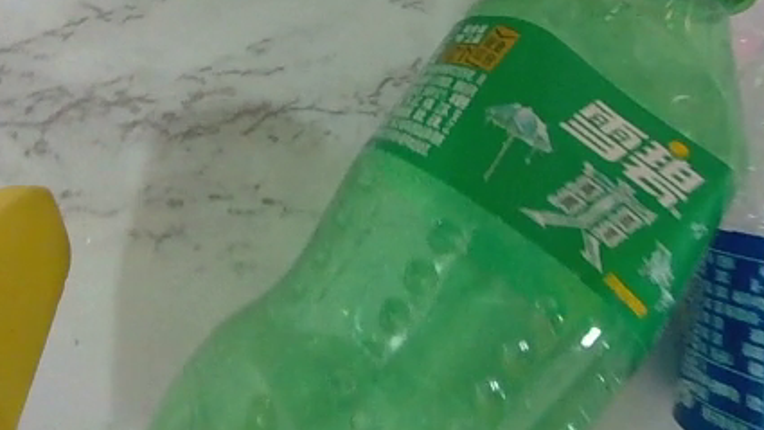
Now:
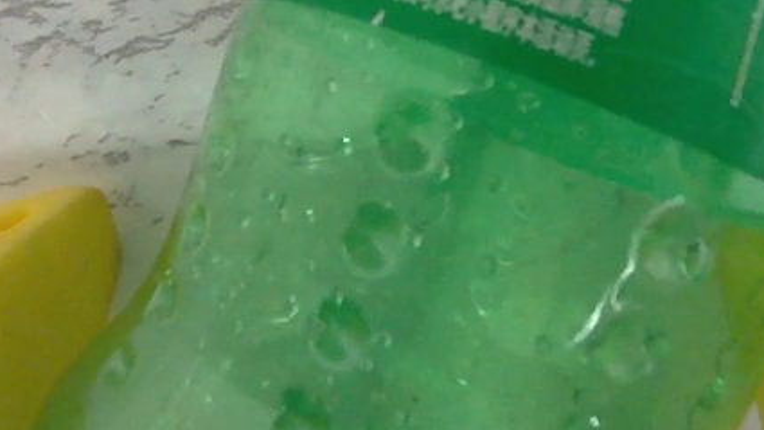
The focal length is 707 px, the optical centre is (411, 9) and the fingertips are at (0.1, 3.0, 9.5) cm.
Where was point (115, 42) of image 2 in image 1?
[181, 128]
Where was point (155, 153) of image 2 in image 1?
[200, 203]
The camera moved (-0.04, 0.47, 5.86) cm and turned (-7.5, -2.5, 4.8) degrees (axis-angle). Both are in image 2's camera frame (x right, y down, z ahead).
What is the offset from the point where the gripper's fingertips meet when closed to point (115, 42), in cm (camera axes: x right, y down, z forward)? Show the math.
In image 1: (181, 128)
Lens distortion: small
Without the rotation = (181, 128) rotated by (7.5, 2.5, -4.8) degrees = (224, 50)
Shift in x = 224 - 115 = 109 px
Pixels from centre = 224 - 411 = -187 px
Depth = (focal length × move right - pixels from centre × move ahead) / shift = (707 × (-0.04) - (-187) × 5.86) / 109 = (-28.28 - (-1095.82)) / 109 = 1067.54 / 109 = 9.8 cm
Right of the camera = (x - centre x) × depth / focal length = (115 - 411) × 9.8 / 707 = -4.1 cm
Down from the camera = (y - centre y) × depth / focal length = (42 - 9) × 9.8 / 707 = 0.5 cm
Offset = (right, down, depth) - fingertips = (-4.1, 0.5, 9.8) - (0.1, 3.0, 9.5) = (-4.2, -2.5, 0.3) cm
If I closed now, would that point be between the fingertips? no
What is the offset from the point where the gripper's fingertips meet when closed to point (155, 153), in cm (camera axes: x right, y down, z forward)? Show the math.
In image 1: (200, 203)
Lens distortion: small
Without the rotation = (200, 203) rotated by (7.5, 2.5, -4.8) degrees = (251, 120)
Shift in x = 251 - 155 = 96 px
Pixels from centre = 251 - 411 = -160 px
Depth = (focal length × move right - pixels from centre × move ahead) / shift = (707 × (-0.04) - (-160) × 5.86) / 96 = (-28.28 - (-937.6)) / 96 = 909.32 / 96 = 9.5 cm
Right of the camera = (x - centre x) × depth / focal length = (155 - 411) × 9.5 / 707 = -3.4 cm
Down from the camera = (y - centre y) × depth / focal length = (153 - 9) × 9.5 / 707 = 1.9 cm
Offset = (right, down, depth) - fingertips = (-3.4, 1.9, 9.5) - (0.1, 3.0, 9.5) = (-3.5, -1.1, 0.0) cm
If I closed now, would that point be between the fingertips? maybe
